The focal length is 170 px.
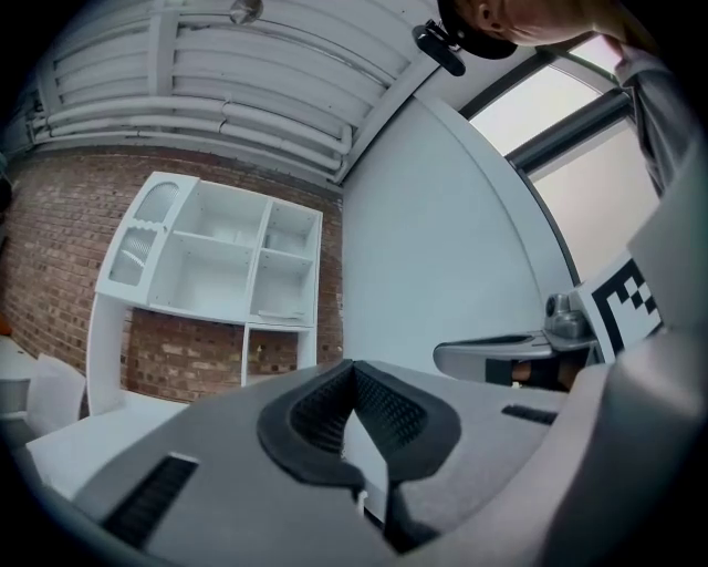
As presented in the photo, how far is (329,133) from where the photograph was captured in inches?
49.85

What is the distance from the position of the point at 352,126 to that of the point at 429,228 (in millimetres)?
1415

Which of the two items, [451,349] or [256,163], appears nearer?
[451,349]

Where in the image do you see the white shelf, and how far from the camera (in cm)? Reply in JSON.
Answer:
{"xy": [220, 270], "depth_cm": 77.2}

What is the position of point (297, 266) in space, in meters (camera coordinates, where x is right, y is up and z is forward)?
(-0.317, 0.085, 0.881)

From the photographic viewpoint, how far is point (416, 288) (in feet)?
2.350

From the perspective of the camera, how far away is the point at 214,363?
0.710 meters

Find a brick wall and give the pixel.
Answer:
(167,343)

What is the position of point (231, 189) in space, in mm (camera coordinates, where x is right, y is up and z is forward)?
(-647, 483, 691)

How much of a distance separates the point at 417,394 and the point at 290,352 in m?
1.035

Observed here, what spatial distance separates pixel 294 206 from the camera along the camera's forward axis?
0.867 meters

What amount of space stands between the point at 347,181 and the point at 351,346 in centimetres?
157.2

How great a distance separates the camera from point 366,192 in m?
1.219

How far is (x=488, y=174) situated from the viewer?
0.459 metres

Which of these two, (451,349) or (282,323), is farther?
(282,323)

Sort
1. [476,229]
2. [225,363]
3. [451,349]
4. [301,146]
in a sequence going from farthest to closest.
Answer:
[301,146]
[225,363]
[476,229]
[451,349]

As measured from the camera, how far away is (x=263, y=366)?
82.2cm

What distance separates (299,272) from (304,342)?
412mm

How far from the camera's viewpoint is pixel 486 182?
18.83 inches
